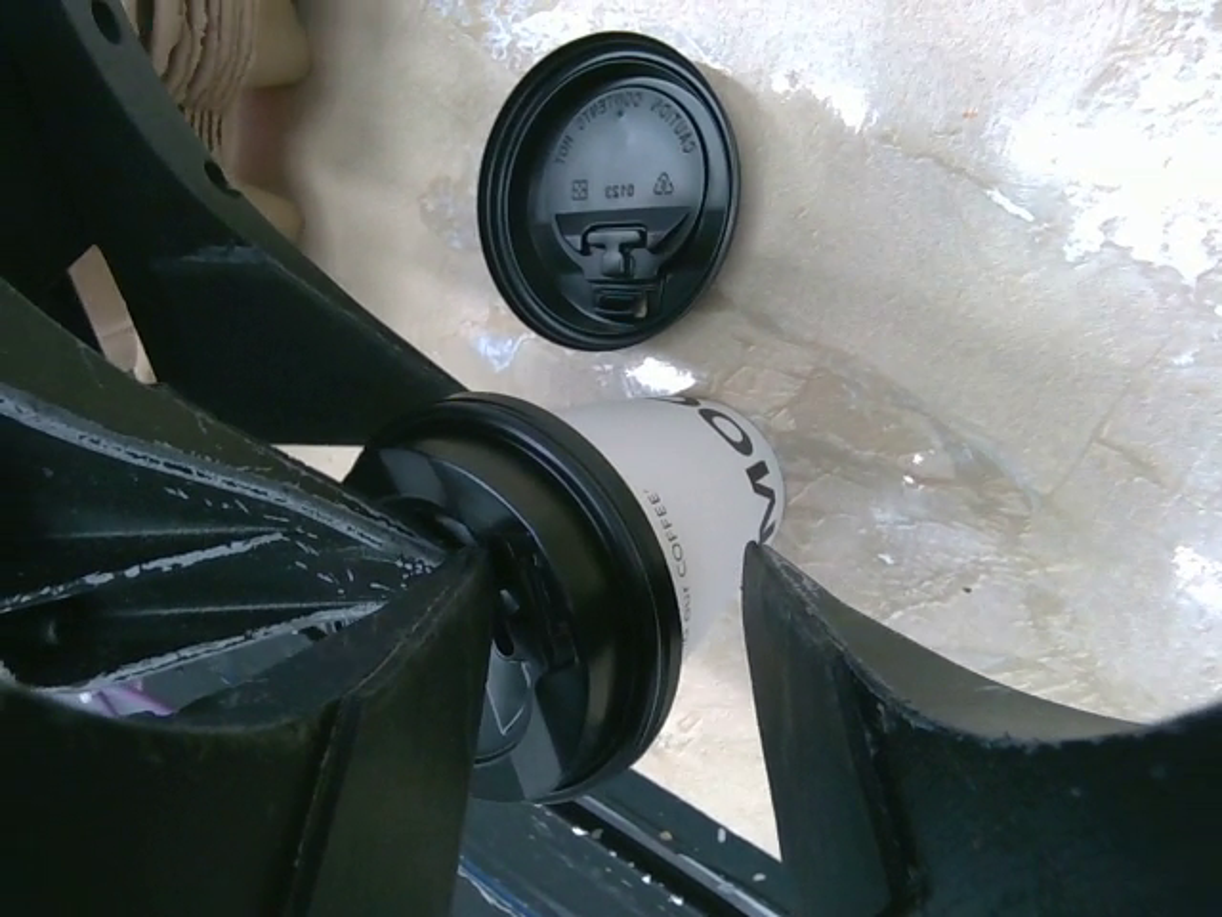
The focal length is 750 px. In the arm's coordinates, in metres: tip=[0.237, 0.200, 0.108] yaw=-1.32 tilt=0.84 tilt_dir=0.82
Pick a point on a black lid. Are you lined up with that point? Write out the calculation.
Black lid: at (608, 176)
Going straight down, the gripper lands at: (619, 560)
Offset right in the picture ≈ -0.059 m
Offset up in the picture ≈ 0.092 m
Picture right, in the arm's axes = (cos(yaw), sin(yaw)) = (cos(-1.32), sin(-1.32)) = (0.248, -0.969)
Picture up, in the arm's axes = (-sin(yaw), cos(yaw)) = (0.969, 0.248)
Move = offset right × picture right + offset up × picture up = -0.059 × (0.248, -0.969) + 0.092 × (0.969, 0.248) = (0.075, 0.080) m
Goal = tip + move = (0.237, 0.200) + (0.075, 0.080) = (0.312, 0.280) m
Distance to move = √(0.075² + 0.080²) = 0.110 m
Lined up (within 0.02 m)? 0.110 ≥ 0.02, so no
